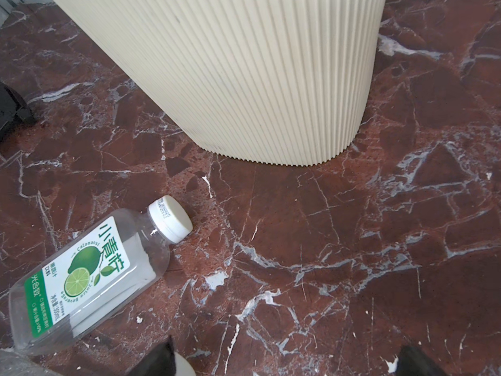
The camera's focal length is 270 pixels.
Which horizontal direction in the frame leads the cream slatted bin at (242,39) to the labelled bottle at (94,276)?
Left
I need to know whether the labelled bottle is too wide for fingers that open to 12 centimeters. Is it? (yes/no)
No
In image coordinates, must the cream slatted bin at (242,39) move up or down to reach the labelled bottle?
Down
Along the camera's depth axis, is the cream slatted bin at (242,39) closer or farther than the labelled bottle?
Closer
